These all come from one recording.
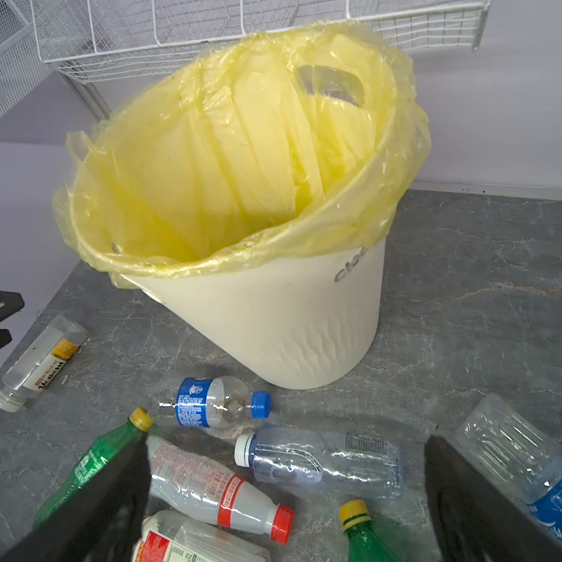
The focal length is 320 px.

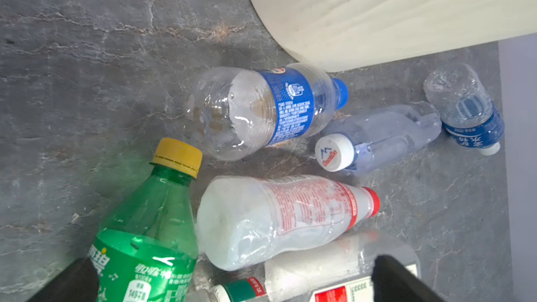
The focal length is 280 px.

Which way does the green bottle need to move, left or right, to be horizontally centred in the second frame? Right
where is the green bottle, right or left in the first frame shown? Left
